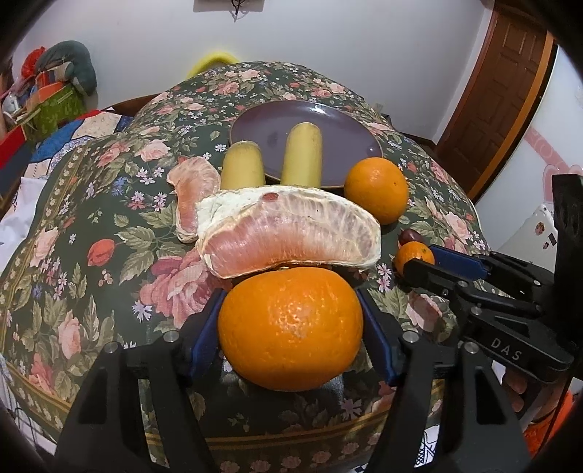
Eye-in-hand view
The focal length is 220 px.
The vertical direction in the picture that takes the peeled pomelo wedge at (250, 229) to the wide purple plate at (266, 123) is up.
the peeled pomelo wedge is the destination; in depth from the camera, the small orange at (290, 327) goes farther
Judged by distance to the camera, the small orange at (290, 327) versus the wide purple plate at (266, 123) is closer.
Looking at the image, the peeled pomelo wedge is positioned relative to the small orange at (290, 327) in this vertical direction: up.
